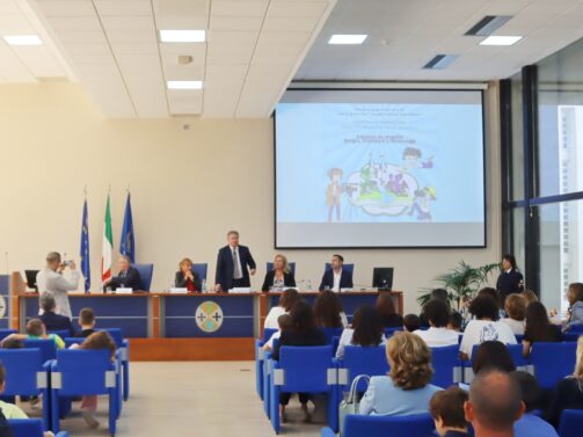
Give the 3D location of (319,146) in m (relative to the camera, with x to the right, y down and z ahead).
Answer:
(0.49, -1.30, 16.18)

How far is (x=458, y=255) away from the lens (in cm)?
1671

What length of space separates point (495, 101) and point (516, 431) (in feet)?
44.7

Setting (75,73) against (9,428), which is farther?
(75,73)

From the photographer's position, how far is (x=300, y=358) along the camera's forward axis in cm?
751

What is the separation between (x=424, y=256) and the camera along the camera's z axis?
1664cm

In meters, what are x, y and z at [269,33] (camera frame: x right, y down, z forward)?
(-0.27, -2.18, 10.50)

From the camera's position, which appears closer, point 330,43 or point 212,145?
point 330,43

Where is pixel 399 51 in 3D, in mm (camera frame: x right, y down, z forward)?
(1661, -2604, 14137)

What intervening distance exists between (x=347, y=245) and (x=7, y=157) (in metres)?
6.44

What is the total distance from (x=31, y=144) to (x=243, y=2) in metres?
8.02

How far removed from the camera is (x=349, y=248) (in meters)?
16.3

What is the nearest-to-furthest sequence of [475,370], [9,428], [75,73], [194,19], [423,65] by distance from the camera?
1. [9,428]
2. [475,370]
3. [194,19]
4. [75,73]
5. [423,65]

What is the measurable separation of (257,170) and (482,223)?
4.21 meters

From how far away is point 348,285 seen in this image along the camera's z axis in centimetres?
1382

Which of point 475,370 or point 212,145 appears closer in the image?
point 475,370

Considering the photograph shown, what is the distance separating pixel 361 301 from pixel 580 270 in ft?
12.5

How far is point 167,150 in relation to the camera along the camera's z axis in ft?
53.8

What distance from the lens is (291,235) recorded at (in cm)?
1622

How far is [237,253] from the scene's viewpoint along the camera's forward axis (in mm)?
13468

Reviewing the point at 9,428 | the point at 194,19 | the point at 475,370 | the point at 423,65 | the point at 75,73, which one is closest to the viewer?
the point at 9,428

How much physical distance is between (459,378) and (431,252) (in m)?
9.66

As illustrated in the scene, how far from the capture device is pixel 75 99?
16.1 metres
